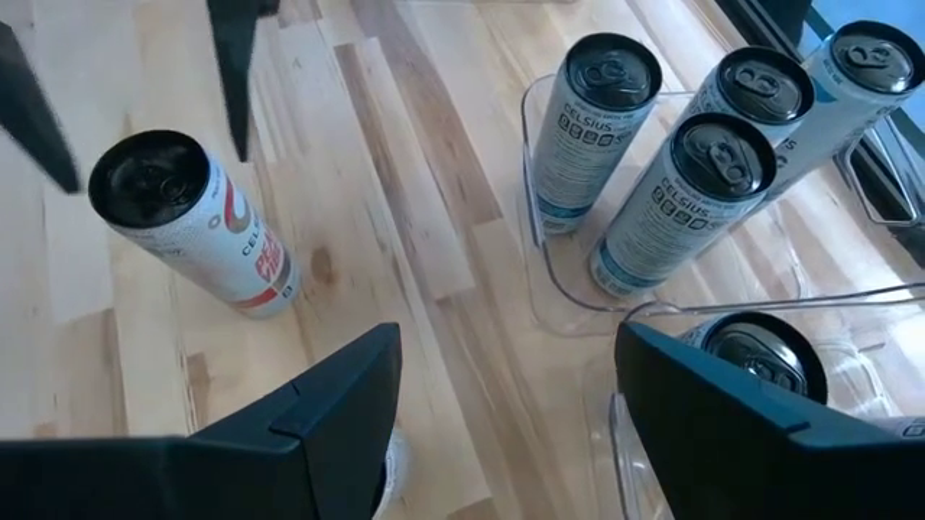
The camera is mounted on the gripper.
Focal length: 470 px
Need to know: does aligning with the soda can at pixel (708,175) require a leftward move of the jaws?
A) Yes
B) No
B
